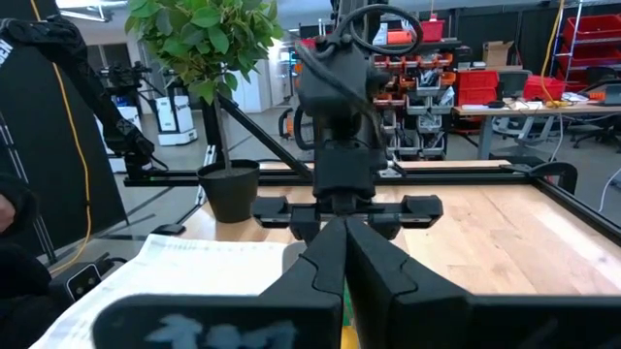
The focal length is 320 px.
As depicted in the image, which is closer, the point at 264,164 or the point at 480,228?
the point at 480,228

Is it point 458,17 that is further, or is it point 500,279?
point 458,17

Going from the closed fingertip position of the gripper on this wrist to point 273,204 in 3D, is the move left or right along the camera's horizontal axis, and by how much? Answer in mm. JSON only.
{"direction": "left", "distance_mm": 49}

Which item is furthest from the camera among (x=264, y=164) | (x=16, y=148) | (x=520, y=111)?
(x=520, y=111)

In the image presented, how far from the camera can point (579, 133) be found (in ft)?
12.658

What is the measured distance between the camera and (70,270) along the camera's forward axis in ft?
1.341

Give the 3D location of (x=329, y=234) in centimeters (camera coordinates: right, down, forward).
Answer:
(0.5, 1.6, 8.8)

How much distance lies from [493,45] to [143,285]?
15.733 feet

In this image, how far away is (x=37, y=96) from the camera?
2.087 meters

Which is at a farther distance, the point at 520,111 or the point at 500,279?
the point at 520,111

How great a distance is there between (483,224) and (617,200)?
116.32 inches

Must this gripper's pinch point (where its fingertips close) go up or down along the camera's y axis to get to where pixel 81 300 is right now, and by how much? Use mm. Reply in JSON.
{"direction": "down", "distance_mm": 136}

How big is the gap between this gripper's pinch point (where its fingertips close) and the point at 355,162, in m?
0.190

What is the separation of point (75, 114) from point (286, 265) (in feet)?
8.794

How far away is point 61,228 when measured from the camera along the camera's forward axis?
2.266m

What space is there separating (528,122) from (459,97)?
1.372 meters

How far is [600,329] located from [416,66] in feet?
8.531

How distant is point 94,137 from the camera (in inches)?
97.23

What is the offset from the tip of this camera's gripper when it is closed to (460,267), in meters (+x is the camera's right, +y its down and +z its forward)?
(0.206, 0.113, 0.342)

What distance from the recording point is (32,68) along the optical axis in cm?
205.6

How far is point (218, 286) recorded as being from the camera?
1.377 ft

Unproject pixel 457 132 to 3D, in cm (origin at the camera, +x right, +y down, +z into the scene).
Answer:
(166.8, -50.3, 355.6)

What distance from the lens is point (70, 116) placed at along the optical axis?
7.491 feet

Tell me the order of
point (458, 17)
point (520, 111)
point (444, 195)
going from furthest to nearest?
1. point (458, 17)
2. point (520, 111)
3. point (444, 195)

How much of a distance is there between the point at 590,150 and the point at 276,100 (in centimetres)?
421.2

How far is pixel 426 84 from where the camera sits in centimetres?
237.5

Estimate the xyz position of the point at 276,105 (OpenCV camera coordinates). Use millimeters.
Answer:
(-575, -1156, 5080)
